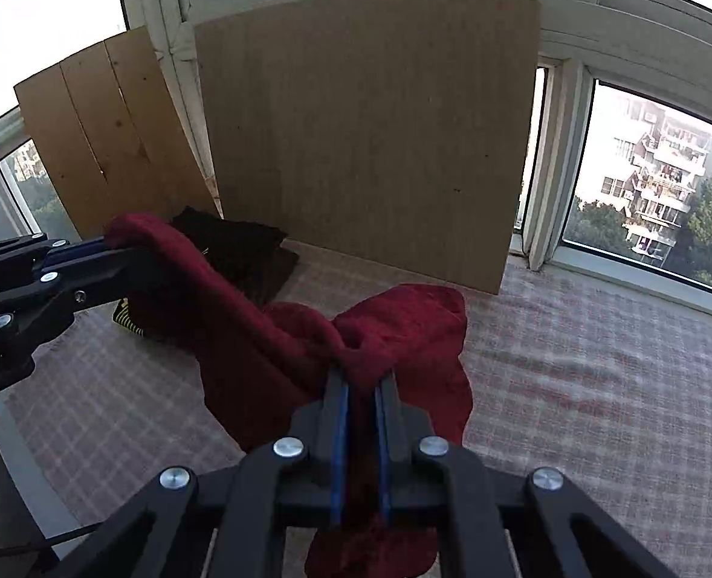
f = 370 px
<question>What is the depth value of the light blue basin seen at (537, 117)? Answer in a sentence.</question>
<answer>The camera can't see the light blue basin from here.</answer>
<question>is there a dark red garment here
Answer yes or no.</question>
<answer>Yes.</answer>
